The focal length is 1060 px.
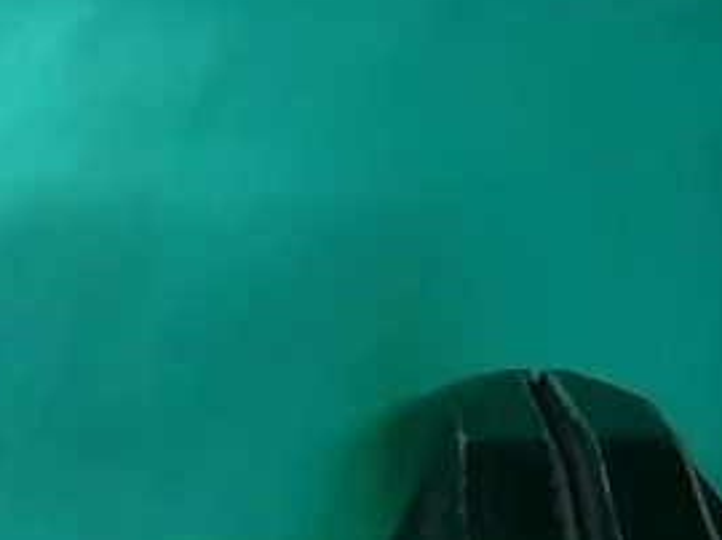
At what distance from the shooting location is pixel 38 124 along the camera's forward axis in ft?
0.339

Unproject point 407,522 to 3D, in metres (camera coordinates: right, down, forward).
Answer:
(0.003, 0.017, 0.072)

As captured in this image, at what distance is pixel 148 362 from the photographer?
9.5 cm

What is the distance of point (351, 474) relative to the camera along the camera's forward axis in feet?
0.304

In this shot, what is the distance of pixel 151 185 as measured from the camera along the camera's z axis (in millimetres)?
102

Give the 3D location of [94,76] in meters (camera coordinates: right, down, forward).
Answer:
(-0.026, -0.019, 0.107)

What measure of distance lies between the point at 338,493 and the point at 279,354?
14 millimetres

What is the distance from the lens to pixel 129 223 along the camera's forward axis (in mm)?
100

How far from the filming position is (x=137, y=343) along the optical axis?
96mm

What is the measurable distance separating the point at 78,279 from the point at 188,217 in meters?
0.012

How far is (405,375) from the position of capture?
98mm

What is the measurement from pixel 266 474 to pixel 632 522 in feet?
0.117

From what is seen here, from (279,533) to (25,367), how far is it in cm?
2.7

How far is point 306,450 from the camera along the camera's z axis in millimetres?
93

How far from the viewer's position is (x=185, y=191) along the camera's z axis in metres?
0.103

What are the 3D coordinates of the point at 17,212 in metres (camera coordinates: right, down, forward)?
(-0.032, -0.005, 0.099)

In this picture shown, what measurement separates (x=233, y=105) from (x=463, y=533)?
5.6 cm
